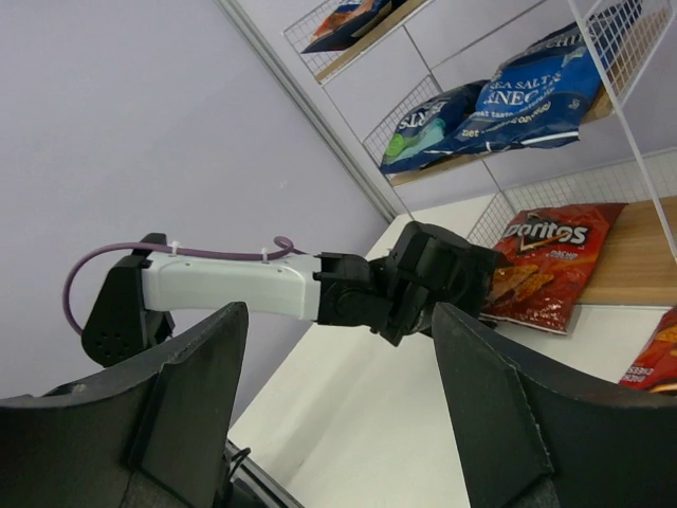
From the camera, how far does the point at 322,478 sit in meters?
0.588

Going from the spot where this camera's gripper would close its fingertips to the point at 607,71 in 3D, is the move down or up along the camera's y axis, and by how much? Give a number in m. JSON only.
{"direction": "up", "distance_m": 0.172}

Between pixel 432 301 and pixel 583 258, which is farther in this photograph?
pixel 583 258

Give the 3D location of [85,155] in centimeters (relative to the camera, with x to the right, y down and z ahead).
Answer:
(-49.3, -19.8, 78.5)

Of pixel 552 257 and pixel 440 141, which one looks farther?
pixel 552 257

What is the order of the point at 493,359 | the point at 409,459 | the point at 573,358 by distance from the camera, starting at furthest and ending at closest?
the point at 409,459, the point at 573,358, the point at 493,359

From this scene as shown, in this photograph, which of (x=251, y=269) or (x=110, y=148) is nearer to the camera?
(x=251, y=269)

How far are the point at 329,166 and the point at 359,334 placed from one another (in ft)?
1.582

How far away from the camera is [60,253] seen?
2.473ft

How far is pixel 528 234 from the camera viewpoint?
60.4cm

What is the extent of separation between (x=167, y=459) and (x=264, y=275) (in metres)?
0.338

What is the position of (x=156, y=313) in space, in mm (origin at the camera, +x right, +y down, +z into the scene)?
(-205, 61, 452)

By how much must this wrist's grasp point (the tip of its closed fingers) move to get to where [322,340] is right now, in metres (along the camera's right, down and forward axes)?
(-0.043, 0.158, 0.750)

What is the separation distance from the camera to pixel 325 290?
41.7 centimetres

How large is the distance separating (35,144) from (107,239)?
20.6 centimetres

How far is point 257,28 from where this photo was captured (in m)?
0.975

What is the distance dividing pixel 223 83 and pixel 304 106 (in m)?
0.200

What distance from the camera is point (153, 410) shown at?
78 mm

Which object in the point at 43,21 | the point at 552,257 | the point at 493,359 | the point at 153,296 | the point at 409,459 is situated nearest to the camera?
the point at 493,359

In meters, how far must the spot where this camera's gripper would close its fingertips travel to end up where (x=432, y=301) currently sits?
0.310

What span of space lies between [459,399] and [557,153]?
77.1cm

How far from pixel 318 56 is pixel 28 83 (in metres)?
0.562

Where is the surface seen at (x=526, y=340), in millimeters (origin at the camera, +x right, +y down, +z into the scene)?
(240, 107, 539)

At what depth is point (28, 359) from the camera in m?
0.718

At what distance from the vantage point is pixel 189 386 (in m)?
0.095

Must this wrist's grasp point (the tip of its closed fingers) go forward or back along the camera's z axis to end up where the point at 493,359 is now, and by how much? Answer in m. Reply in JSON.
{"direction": "back", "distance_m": 0.057}

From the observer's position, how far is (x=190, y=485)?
0.096m
